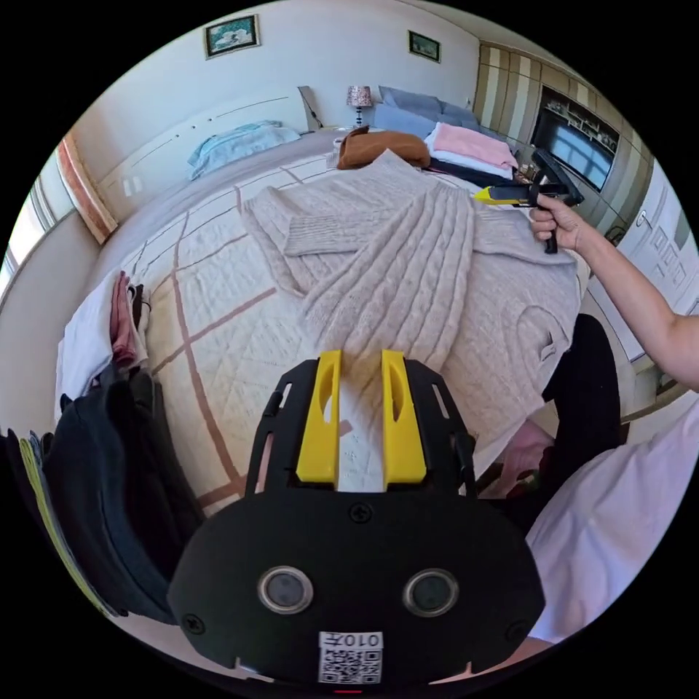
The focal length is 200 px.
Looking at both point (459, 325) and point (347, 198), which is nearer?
point (459, 325)

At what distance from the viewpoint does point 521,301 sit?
24.6 centimetres

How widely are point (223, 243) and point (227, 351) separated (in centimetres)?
28.4

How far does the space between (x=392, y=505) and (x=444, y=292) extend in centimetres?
24.1

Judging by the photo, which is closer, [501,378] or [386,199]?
[501,378]

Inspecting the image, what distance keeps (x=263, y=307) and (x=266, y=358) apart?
80 mm

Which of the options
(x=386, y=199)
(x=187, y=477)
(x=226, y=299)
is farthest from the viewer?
(x=386, y=199)

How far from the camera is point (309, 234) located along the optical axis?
0.963 feet

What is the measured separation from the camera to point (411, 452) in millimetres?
69

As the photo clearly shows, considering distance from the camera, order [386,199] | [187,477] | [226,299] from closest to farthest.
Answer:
[187,477] < [226,299] < [386,199]

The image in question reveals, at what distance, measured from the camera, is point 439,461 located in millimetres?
65

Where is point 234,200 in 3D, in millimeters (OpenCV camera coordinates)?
(-363, -480, 455)

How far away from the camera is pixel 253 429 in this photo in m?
0.197

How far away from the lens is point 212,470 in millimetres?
176

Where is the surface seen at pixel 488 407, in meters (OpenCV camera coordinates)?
(0.150, 0.056, 0.194)

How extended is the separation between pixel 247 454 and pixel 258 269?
10.82 inches

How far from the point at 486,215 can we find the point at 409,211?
21.9 centimetres

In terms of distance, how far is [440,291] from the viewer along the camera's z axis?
0.230 metres

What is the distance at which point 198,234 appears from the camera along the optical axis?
38.7 cm

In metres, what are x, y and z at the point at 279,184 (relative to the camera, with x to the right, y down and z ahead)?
(-0.230, -0.537, 0.478)

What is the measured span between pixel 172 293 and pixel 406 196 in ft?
1.796

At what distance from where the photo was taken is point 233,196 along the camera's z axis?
47.3 centimetres
